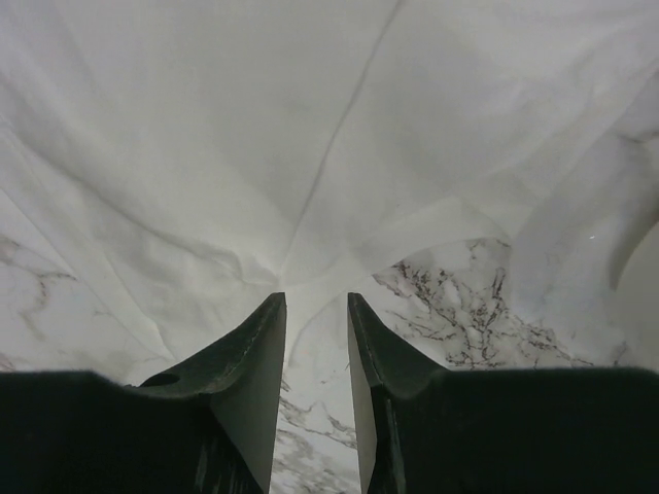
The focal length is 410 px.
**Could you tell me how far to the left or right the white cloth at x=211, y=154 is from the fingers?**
Left by 4.5 cm.

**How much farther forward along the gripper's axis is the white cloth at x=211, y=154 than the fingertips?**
6.1 cm.

